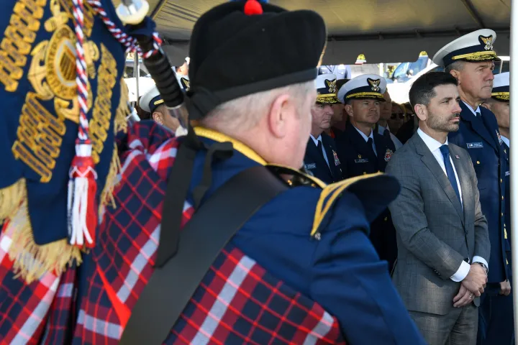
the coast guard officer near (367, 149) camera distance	4.647 m.
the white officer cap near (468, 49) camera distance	3.907 m.
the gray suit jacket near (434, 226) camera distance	3.329 m.
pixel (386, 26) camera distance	5.331 m.
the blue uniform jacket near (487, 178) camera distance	3.610 m.
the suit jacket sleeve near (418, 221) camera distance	3.303 m.
